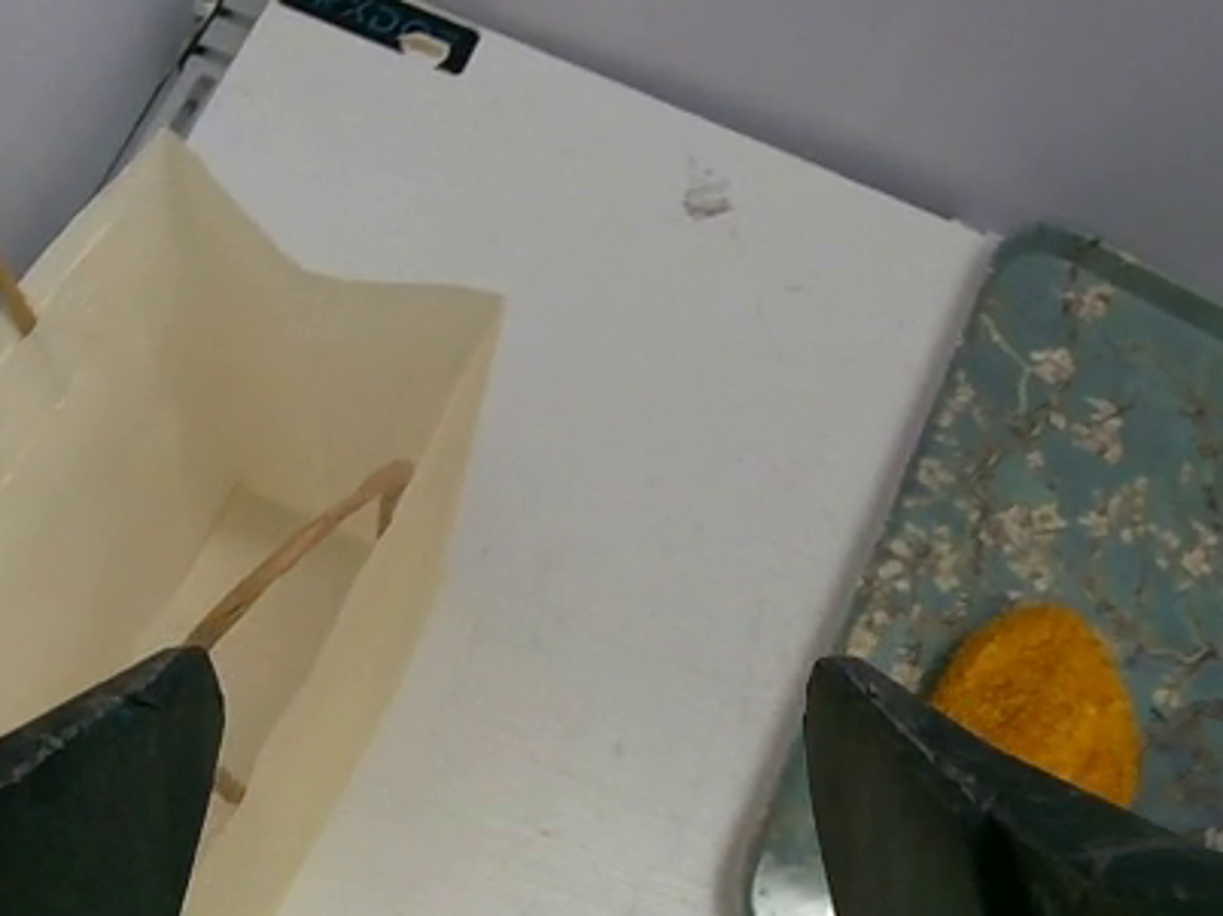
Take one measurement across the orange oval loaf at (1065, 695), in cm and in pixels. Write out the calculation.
True span ≈ 8.6 cm
Edge pixels: (961, 643), (1138, 731)
Span in pixels = √((1138 - 961)² + (731 - 643)²) = 198 px
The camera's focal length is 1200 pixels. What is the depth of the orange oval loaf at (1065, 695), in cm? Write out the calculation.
Depth = focal length × true span / span in pixels = 1200 × 8.6 / 198 = 52.1 cm
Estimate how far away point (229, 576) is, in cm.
55.5
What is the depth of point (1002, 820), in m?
0.089
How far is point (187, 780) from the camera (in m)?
0.138
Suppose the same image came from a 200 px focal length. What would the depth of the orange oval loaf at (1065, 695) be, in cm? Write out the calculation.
Depth = focal length × true span / span in pixels = 200 × 8.6 / 198 = 8.7 cm
